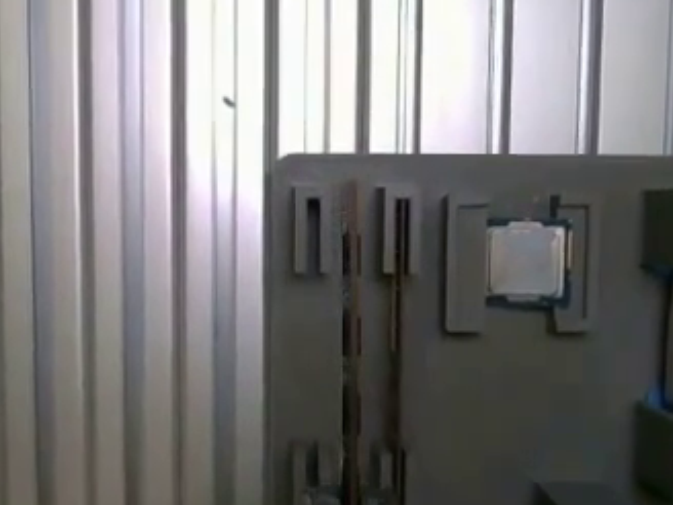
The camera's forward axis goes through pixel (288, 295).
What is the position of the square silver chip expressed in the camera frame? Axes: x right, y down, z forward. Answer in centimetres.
[10.0, -1.3, 34.0]

